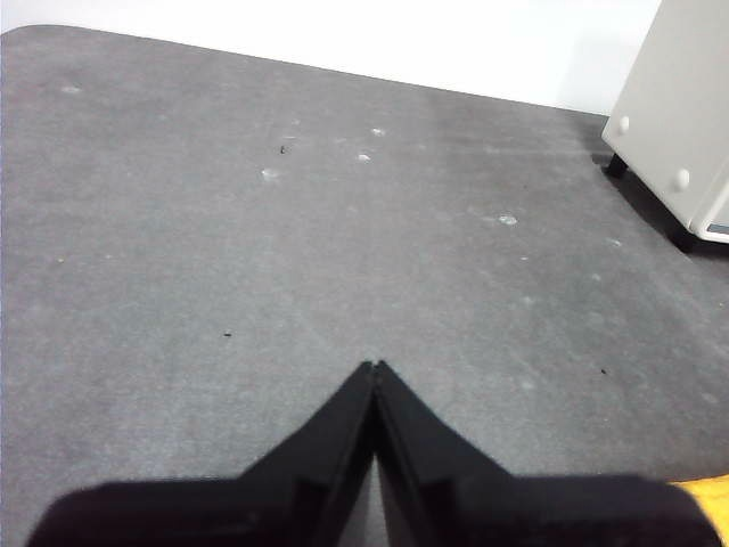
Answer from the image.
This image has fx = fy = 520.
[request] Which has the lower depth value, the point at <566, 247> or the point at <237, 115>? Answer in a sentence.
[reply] That's the point at <566, 247>.
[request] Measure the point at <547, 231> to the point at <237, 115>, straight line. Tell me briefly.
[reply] Around 317 mm, point to point.
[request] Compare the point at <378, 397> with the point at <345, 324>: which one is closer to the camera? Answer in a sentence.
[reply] The point at <378, 397> is the nearer one.
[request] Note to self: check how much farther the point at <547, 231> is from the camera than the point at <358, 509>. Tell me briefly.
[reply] Looks like 335 mm.
